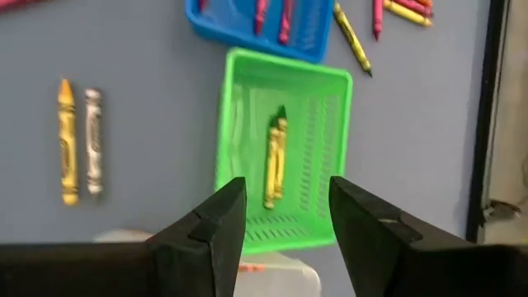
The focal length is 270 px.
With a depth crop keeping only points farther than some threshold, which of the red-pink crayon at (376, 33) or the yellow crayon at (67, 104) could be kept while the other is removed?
the red-pink crayon
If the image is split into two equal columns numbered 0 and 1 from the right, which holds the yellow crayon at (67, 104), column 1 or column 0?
column 1
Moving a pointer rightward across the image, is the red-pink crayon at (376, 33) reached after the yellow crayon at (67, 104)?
yes
